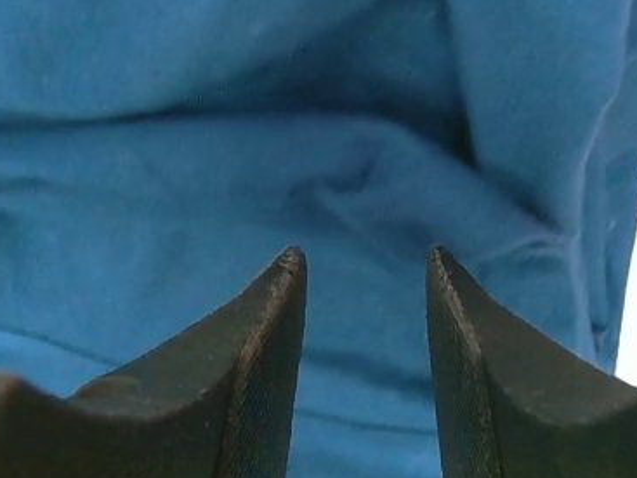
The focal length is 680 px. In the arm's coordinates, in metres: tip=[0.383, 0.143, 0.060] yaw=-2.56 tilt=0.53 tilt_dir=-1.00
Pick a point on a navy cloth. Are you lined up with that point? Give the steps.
Navy cloth: pixel (155, 70)
Spot straight below the gripper: (364, 221)
Offset right in the image ~ -0.048 m
Offset up in the image ~ 0.039 m
Image right, in the arm's axes = (cos(yaw), sin(yaw)) = (cos(-2.56), sin(-2.56)) = (-0.836, -0.549)
Image up, in the arm's axes = (-sin(yaw), cos(yaw)) = (0.549, -0.836)
Move = offset right * image right + offset up * image up = -0.048 * (-0.836, -0.549) + 0.039 * (0.549, -0.836) = (0.062, -0.006) m
New position = tip + move = (0.383, 0.143) + (0.062, -0.006) = (0.445, 0.137) m
Length of the move = sqrt(0.062**2 + (-0.006)**2) = 0.062 m
Lined up (within 0.02 m)? 0.062 >= 0.02, so no
